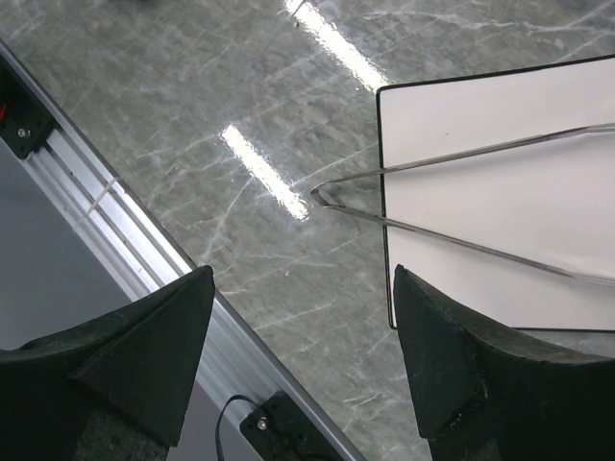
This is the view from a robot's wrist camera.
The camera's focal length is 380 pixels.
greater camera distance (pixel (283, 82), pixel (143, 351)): pixel (283, 82)
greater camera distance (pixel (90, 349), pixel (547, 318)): pixel (547, 318)
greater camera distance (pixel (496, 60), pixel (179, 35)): pixel (179, 35)
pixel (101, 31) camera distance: 42.5 cm
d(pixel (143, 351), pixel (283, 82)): 33.2 cm
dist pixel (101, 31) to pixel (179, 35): 10.4 cm
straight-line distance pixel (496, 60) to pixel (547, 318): 22.2 cm
